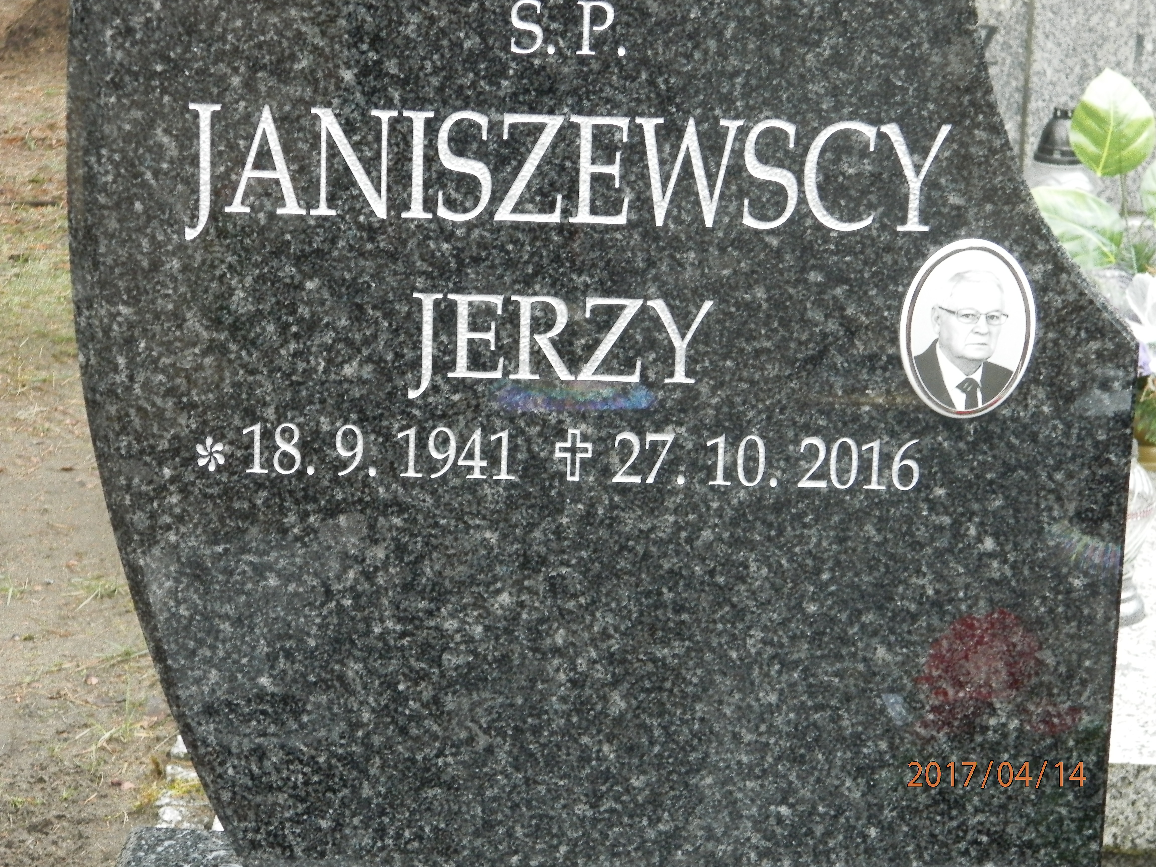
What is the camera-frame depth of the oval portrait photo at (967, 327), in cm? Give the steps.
Edge pixels: (967, 238), (967, 418)
Actual span across the view ≈ 14.5 cm
Span in pixels = 418 - 238 = 180 px
Focal length ≈ 3550 px
Depth = focal length · actual span / span in pixels = 3550 · 14.5 / 180 = 286.0 cm
